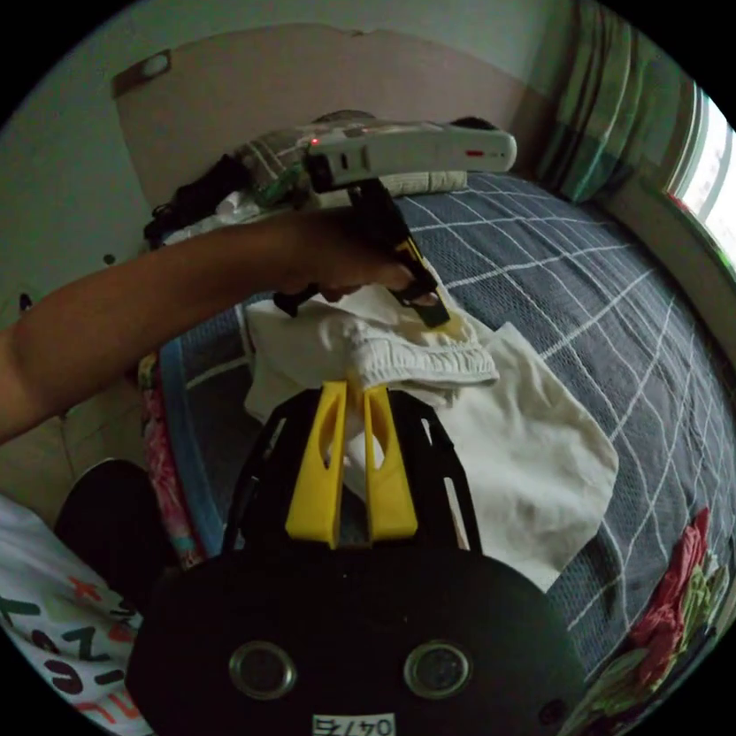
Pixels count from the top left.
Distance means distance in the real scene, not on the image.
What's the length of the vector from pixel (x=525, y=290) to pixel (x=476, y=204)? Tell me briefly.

As the crow flies, pixel (x=525, y=290) to pixel (x=476, y=204) is 39.4 cm.

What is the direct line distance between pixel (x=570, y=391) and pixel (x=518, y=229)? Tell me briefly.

The distance from pixel (x=570, y=391) to pixel (x=518, y=229) is 50.8 cm.

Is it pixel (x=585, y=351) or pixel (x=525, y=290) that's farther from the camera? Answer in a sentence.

Of pixel (x=585, y=351) and pixel (x=525, y=290), the one farther from the camera is pixel (x=525, y=290).

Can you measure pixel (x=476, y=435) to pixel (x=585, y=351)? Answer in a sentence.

The segment joining pixel (x=476, y=435) and pixel (x=585, y=351) has a length of 31.0 cm.

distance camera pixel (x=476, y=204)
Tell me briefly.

The camera sees pixel (x=476, y=204) at a depth of 61.8 cm.

